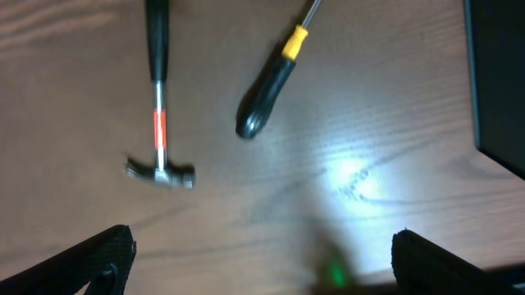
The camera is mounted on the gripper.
Q: Suppose the camera were aimed squarely at the hammer at x=174, y=176. Which way, right or left, should it pan to center the screwdriver at x=254, y=114?
A: right
Q: With x increasing toward the image's left edge, which of the screwdriver at x=254, y=114 or the hammer at x=174, y=176 has the smaller x?
A: the screwdriver
